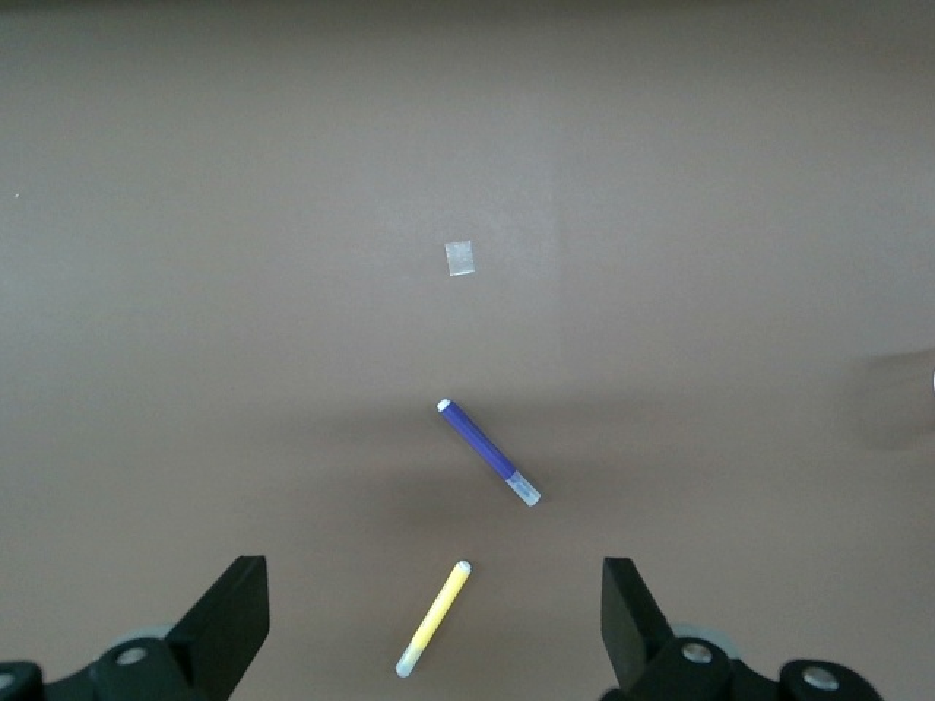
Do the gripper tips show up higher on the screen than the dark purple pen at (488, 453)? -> no
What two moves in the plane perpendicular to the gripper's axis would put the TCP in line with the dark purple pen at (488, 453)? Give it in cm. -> right 2.5 / down 6.2
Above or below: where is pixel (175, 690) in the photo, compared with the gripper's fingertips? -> below
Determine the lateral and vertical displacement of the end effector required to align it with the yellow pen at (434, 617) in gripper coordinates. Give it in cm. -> left 2.7 / down 22.5
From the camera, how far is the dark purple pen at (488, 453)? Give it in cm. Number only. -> 53.6
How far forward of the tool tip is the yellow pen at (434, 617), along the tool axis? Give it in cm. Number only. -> 36.8
